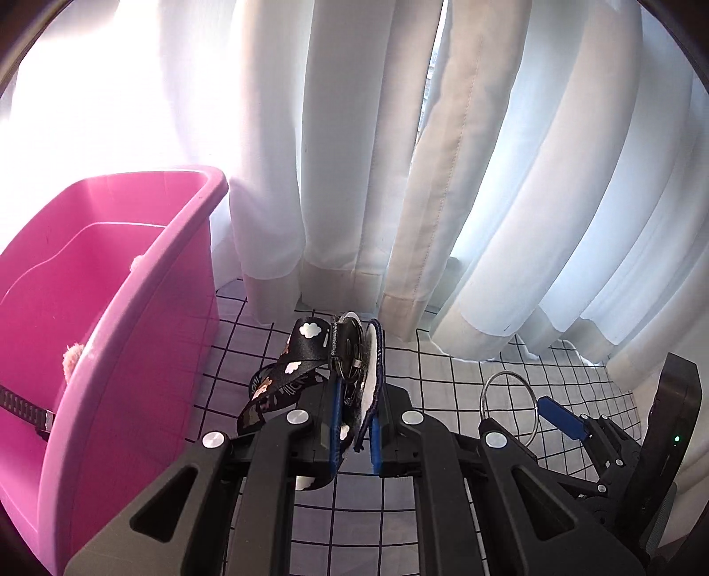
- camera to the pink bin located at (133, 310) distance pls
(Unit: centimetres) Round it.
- The pink bin located at (133, 310) sits about 10 cm away.
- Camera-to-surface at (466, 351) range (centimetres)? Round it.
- 33 cm or so.
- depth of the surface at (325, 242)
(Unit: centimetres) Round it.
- Close to 29 cm.
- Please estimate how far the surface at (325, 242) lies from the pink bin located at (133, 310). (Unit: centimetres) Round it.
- I get 21 cm.
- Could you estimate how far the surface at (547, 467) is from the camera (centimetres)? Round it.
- Somewhere near 24 cm.
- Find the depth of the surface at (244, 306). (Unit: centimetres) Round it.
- It's roughly 34 cm from the lens.
